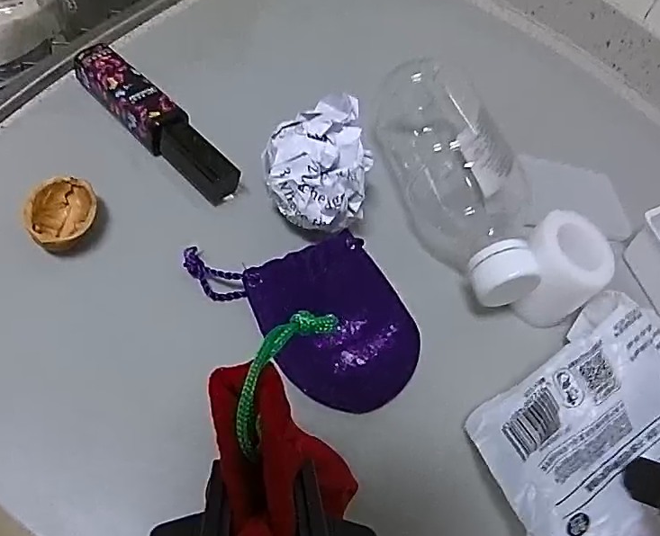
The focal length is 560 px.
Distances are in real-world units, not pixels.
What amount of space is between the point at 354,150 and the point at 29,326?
6.26 inches

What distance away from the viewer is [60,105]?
277 millimetres

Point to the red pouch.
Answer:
[269,535]

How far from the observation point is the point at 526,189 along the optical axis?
12.00 inches

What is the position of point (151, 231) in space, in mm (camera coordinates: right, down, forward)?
(-81, -18, 244)

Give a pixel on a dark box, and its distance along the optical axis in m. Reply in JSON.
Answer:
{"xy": [155, 120], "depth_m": 0.255}

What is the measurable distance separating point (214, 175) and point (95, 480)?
0.145 meters

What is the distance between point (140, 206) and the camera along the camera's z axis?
250 mm

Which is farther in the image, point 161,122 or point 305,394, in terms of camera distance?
point 161,122

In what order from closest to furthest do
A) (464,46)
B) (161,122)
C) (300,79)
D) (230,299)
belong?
(230,299) → (161,122) → (300,79) → (464,46)

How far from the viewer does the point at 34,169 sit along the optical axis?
0.818 ft

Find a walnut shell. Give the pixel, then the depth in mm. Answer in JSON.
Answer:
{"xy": [64, 211], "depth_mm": 231}

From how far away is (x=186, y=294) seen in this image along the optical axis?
23.0 cm

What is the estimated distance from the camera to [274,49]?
0.341 metres

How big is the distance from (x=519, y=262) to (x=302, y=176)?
10.0 centimetres

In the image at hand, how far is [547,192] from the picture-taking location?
319 mm

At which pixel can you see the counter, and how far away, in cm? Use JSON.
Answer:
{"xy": [95, 352], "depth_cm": 20.6}

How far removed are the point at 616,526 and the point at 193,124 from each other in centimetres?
27.8

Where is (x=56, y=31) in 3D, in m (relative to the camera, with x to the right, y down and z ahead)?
(-0.202, -0.191, 0.362)

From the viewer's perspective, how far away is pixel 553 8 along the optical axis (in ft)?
1.459

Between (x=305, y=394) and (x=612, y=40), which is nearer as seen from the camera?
(x=305, y=394)
